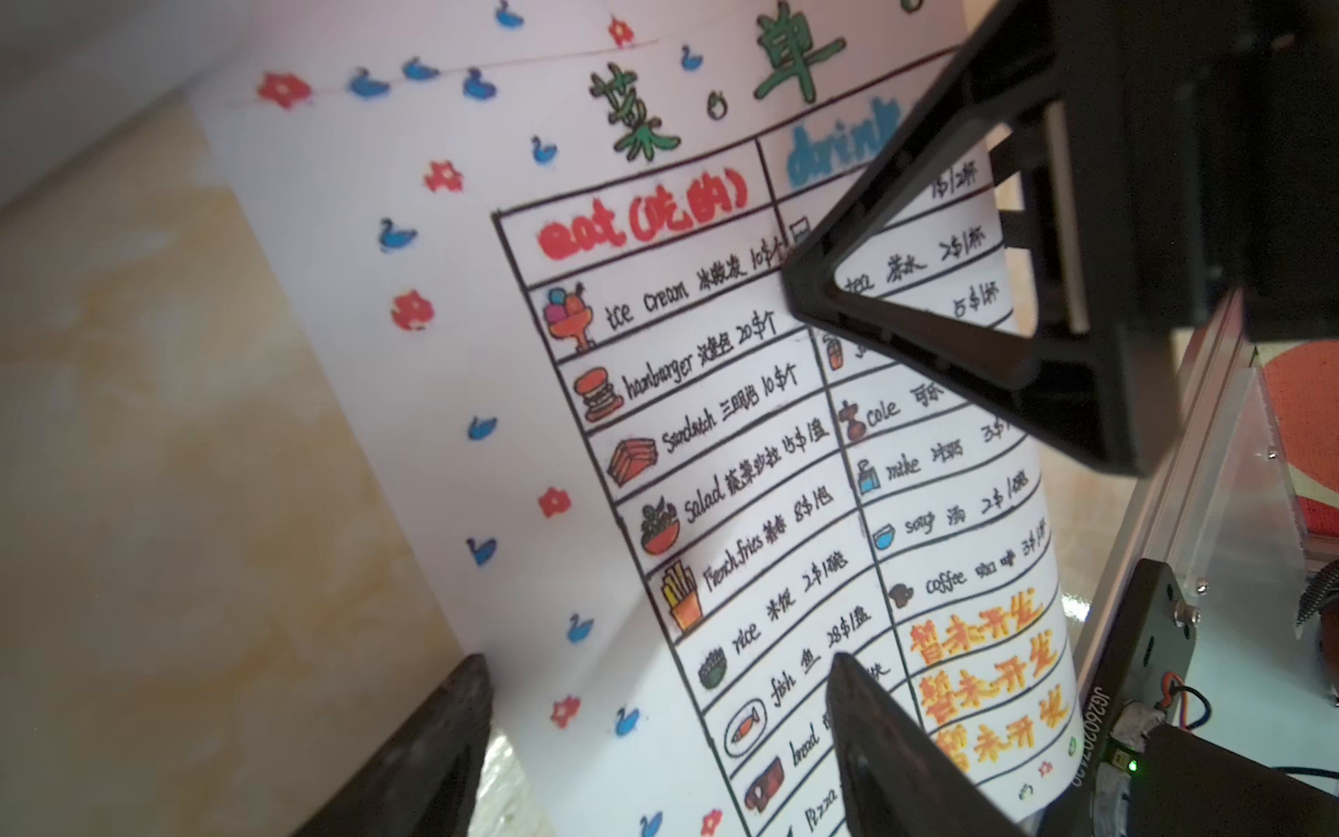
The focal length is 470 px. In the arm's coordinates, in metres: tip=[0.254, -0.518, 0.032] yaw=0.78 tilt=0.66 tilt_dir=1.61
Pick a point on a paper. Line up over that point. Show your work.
Paper: at (694, 498)
Spot straight below the gripper: (624, 635)
Gap right in the picture ~ 0.020 m
Gap up in the picture ~ 0.029 m
Picture right, in the arm's axes = (cos(yaw), sin(yaw)) = (cos(0.78), sin(0.78)) = (0.711, 0.703)
Picture up, in the arm's axes = (-sin(yaw), cos(yaw)) = (-0.703, 0.711)
Move = gap right * picture right + gap up * picture up = 0.020 * (0.711, 0.703) + 0.029 * (-0.703, 0.711) = (-0.006, 0.035) m
Target = tip + move = (0.254, -0.518) + (-0.006, 0.035) = (0.248, -0.483) m
Distance to move = sqrt((-0.006)**2 + 0.035**2) = 0.036 m
Lined up before moving (within 0.02 m)? 0.036 >= 0.02, so no
